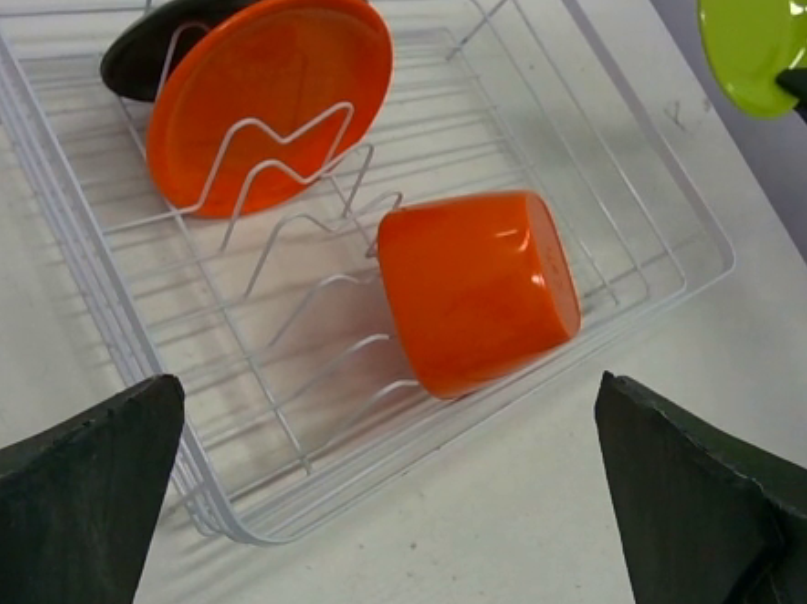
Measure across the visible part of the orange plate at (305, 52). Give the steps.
Real size ≈ 14.5 cm
Opposite edges: (147, 157), (390, 36)
Apparent size = sqrt((390 - 147)^2 + (157 - 36)^2) = 271 px
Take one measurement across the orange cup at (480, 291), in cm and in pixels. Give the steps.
Real size ≈ 9.4 cm
Opposite edges: (455, 199), (504, 375)
Apparent size = sqrt((504 - 455)^2 + (375 - 199)^2) = 183 px
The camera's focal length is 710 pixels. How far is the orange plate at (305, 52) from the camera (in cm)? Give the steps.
Depth = focal length * real size / apparent size = 710 * 14.5 / 271 = 38.0 cm
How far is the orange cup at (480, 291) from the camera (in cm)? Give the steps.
Depth = focal length * real size / apparent size = 710 * 9.4 / 183 = 36.5 cm
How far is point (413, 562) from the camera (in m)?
0.404
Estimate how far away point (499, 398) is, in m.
0.486
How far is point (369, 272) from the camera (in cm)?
46.9
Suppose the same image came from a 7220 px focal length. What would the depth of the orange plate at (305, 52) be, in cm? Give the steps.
Depth = focal length * real size / apparent size = 7220 * 14.5 / 271 = 386.3 cm
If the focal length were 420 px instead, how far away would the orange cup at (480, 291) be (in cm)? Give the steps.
Depth = focal length * real size / apparent size = 420 * 9.4 / 183 = 21.6 cm
